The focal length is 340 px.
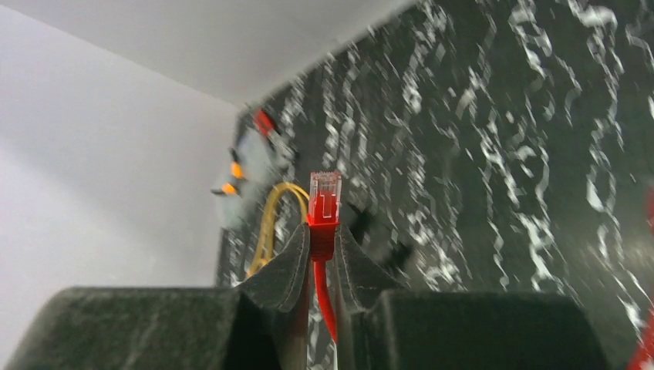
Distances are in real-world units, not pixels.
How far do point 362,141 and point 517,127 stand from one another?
0.771ft

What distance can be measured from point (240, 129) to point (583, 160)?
782mm

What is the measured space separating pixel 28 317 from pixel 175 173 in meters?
0.387

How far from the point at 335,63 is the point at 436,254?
42.8 cm

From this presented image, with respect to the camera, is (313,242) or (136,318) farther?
(313,242)

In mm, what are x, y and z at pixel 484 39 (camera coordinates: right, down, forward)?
(201, -191, 425)

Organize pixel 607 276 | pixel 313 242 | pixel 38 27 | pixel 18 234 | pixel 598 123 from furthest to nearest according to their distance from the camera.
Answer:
1. pixel 38 27
2. pixel 18 234
3. pixel 598 123
4. pixel 607 276
5. pixel 313 242

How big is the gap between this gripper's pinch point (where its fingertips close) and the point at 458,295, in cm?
11.7

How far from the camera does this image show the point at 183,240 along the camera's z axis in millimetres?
810

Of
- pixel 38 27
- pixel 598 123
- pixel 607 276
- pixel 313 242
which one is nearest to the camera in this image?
pixel 313 242

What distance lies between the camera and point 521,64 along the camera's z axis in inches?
15.07

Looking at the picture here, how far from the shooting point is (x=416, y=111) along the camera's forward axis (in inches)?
18.91

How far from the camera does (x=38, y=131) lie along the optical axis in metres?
0.653

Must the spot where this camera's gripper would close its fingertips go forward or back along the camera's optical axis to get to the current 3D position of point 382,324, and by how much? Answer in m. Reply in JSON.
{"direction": "back", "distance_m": 0.117}

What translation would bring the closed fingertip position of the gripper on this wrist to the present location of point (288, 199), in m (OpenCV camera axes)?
(-0.068, 0.004, 0.509)

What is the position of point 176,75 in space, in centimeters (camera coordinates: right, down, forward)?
(-37.4, -28.1, 82.5)

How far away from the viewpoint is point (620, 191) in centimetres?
29.1

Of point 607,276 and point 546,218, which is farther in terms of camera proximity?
point 546,218

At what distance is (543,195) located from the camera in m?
0.334

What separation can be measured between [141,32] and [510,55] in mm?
690

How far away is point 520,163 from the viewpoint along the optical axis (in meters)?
0.357

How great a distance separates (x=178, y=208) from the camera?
81.4cm

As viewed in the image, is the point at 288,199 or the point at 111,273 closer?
the point at 288,199

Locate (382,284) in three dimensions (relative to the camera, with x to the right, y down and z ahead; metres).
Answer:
(0.014, 0.024, 0.083)

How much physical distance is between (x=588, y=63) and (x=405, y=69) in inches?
9.40

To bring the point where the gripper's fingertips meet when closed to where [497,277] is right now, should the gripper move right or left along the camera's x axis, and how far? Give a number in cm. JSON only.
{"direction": "right", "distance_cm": 18.5}

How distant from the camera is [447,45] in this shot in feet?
1.530
